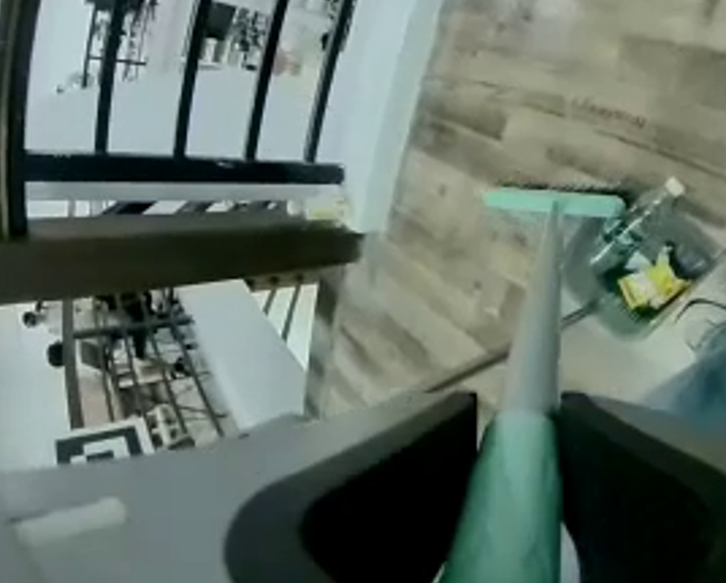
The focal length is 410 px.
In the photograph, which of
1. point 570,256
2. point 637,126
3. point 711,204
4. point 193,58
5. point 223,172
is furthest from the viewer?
point 223,172

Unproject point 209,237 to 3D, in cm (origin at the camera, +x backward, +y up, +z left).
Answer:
(-114.2, 13.2, 41.0)

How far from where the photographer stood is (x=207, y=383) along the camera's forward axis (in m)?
3.337

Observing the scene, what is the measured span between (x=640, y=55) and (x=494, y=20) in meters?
0.418

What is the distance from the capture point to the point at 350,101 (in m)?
1.231

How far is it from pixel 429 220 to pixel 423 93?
37.2 centimetres

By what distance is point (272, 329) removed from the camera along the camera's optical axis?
3273 millimetres

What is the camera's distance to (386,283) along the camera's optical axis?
136.3 cm

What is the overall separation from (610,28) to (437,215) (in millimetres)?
661

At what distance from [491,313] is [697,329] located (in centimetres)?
50.4

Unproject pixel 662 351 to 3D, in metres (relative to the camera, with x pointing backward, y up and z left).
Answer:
(-0.662, -0.144, -0.559)

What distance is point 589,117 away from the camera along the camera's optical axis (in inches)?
27.35

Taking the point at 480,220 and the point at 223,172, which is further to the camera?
the point at 223,172

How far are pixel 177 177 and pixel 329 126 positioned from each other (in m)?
0.526

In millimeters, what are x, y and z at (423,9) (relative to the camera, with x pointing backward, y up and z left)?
(-972, 768, -120)

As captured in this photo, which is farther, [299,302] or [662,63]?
[299,302]

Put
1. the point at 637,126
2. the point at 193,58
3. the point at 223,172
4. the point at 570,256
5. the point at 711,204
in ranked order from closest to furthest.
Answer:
the point at 711,204, the point at 637,126, the point at 570,256, the point at 193,58, the point at 223,172

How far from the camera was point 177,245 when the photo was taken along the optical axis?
110.4 centimetres

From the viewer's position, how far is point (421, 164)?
1.143 meters

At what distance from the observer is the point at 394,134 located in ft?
3.807

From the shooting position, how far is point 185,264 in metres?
1.140

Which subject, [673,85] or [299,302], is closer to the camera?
[673,85]

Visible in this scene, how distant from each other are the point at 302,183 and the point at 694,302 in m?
1.081
